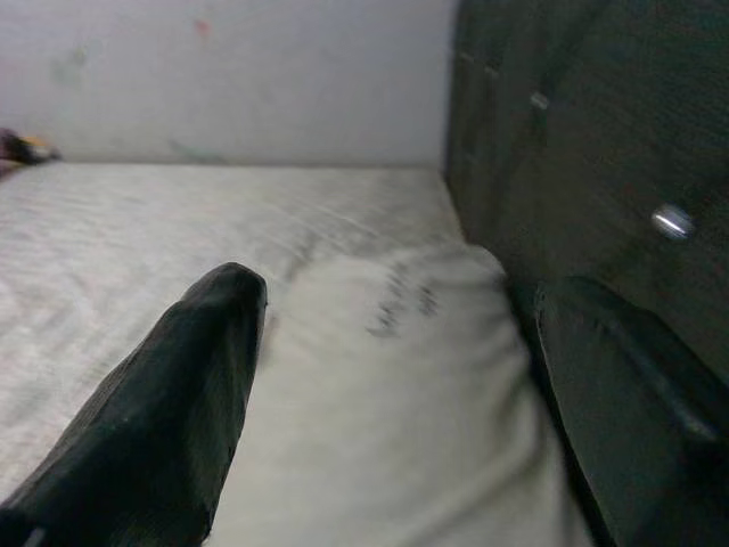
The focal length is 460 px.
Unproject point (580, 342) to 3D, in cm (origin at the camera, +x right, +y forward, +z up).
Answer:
(4.0, 8.6, -1.4)

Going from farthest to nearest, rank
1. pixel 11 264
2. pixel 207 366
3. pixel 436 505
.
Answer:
1. pixel 11 264
2. pixel 436 505
3. pixel 207 366

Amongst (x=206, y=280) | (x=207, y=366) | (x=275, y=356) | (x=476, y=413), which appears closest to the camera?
(x=207, y=366)

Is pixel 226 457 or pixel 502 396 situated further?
pixel 502 396

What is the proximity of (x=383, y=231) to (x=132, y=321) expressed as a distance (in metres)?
0.543

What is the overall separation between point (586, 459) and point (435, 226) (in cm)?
100.6

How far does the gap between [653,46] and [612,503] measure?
0.359 m

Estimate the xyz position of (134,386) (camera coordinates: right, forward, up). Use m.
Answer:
(-0.031, 0.061, -0.016)

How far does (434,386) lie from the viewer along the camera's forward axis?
41.8 cm

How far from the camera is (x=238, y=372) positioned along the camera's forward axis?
0.273 feet

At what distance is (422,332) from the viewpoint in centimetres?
48.5

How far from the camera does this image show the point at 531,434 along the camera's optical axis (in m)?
0.393

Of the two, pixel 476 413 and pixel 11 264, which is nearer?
pixel 476 413

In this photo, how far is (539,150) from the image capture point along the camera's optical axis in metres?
0.541

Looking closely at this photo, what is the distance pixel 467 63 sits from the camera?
3.308ft

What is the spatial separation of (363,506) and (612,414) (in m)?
0.297

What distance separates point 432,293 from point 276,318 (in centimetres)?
20.2

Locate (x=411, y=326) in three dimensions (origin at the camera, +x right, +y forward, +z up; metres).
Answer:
(0.048, 0.492, -0.061)

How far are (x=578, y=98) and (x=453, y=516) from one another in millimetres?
386

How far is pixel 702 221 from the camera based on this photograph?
0.894 ft

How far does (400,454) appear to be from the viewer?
0.360 metres

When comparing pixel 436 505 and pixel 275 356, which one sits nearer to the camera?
pixel 436 505

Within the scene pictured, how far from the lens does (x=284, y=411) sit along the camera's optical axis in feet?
1.325
